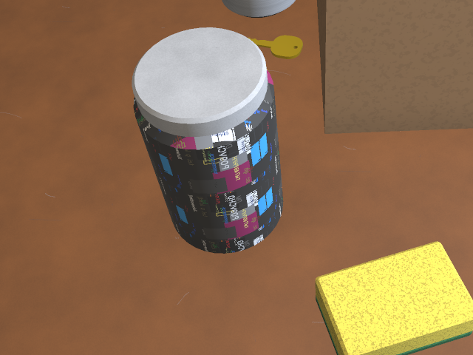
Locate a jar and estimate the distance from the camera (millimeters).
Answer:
[211,136], 345 millimeters

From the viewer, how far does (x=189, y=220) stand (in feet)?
1.357

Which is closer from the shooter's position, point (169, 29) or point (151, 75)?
point (151, 75)

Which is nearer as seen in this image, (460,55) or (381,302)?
(381,302)

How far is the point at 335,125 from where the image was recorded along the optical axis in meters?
0.494

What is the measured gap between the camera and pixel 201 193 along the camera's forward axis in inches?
15.00

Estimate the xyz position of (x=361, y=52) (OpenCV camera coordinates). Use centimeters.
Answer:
(8.8, -8.8, 43.2)

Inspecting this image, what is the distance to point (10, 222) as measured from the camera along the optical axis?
1.587ft

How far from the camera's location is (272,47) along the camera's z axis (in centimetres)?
56.8

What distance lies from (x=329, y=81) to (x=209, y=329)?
198 millimetres

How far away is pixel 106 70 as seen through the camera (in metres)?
0.578

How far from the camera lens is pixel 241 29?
0.592 metres

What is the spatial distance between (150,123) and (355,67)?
0.553 feet

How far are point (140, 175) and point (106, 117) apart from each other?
7.6cm

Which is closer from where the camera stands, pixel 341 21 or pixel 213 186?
pixel 213 186

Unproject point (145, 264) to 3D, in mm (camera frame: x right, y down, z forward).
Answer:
(-66, 63, 448)

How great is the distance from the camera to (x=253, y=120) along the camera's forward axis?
351mm

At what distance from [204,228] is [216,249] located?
0.027 meters
